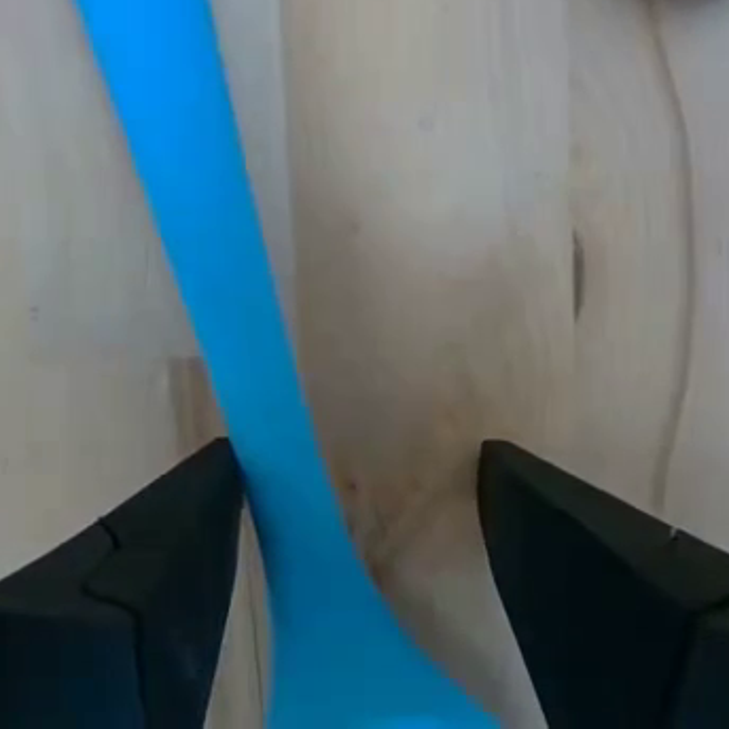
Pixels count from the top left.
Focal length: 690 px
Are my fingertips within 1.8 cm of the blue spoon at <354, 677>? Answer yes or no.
No
